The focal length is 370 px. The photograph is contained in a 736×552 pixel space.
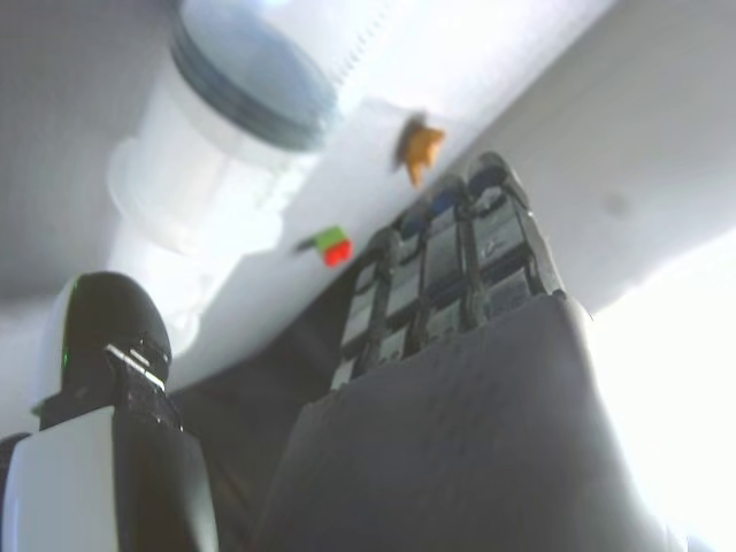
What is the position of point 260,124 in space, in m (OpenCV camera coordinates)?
(-0.044, -0.055, 0.127)

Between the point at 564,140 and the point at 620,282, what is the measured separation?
0.740 feet

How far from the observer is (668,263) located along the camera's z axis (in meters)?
0.51

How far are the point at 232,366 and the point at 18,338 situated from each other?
0.47 m

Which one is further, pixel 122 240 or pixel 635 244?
pixel 635 244

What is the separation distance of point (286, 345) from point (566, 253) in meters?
0.52

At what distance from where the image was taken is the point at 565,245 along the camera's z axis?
577 millimetres

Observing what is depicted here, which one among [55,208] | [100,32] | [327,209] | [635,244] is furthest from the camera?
[635,244]

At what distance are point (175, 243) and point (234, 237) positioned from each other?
0.94 inches

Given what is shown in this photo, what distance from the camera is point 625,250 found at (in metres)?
0.53

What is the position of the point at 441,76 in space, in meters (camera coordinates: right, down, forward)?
(0.038, -0.156, 0.277)

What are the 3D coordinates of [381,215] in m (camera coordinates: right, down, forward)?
(-0.011, -0.093, 0.491)

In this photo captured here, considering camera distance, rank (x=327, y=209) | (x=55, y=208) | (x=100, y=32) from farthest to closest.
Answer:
(x=327, y=209) > (x=55, y=208) > (x=100, y=32)

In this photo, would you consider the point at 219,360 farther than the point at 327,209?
Yes

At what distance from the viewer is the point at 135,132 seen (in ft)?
0.56

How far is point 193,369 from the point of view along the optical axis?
0.61 meters

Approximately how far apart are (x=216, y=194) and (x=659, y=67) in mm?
504

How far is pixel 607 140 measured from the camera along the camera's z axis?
0.48m

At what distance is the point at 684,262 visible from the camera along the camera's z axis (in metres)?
0.50

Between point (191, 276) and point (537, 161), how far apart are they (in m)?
0.49

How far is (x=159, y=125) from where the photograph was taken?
13.8 cm

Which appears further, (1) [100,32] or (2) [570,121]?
(2) [570,121]

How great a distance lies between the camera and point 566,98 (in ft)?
1.57
